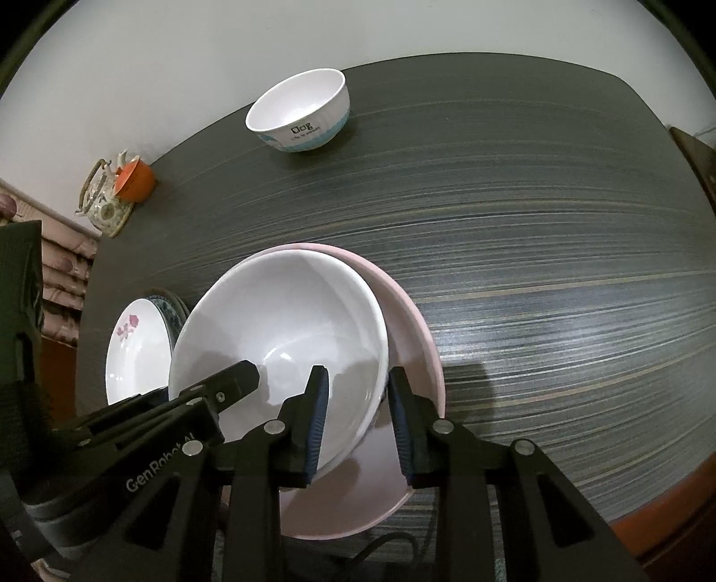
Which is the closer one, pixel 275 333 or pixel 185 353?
pixel 185 353

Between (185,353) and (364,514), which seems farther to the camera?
(185,353)

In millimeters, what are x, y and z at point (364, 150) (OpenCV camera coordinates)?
(6, -150, 241)

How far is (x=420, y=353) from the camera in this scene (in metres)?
0.131

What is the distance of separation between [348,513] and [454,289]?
0.155 meters

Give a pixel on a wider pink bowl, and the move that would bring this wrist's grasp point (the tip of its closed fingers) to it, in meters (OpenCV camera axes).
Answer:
(416,323), offset (0.026, -0.027, -0.001)

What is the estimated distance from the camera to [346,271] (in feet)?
0.419

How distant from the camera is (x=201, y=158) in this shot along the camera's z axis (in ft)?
1.107

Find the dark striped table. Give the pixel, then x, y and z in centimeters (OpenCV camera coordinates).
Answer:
[537, 233], at (13.7, -5.4, 17.5)

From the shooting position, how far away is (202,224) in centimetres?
28.3

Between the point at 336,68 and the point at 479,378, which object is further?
the point at 336,68

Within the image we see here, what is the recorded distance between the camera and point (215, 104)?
0.334m

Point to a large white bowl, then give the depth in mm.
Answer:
(287, 331), 175 mm

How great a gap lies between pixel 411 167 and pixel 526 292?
0.143 m

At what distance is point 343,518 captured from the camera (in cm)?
10.7

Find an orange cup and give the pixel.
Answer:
[134,181]

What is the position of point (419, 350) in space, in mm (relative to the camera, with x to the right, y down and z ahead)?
(30, 23, 132)

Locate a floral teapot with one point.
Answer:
[101,202]

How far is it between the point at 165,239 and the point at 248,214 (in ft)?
0.513

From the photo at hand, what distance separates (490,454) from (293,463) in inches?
2.33

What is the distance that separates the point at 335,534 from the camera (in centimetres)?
9.9

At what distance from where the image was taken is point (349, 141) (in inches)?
9.85
